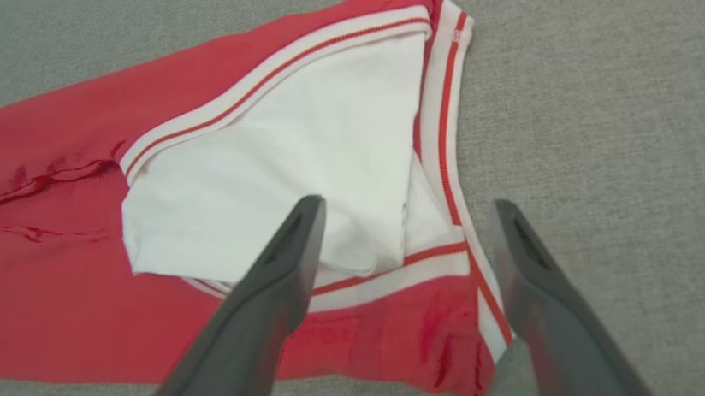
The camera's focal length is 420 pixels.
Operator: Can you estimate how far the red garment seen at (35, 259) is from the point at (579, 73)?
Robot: 284 mm
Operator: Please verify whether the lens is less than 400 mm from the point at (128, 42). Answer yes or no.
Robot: Yes
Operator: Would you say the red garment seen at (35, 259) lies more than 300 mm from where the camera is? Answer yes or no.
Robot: No
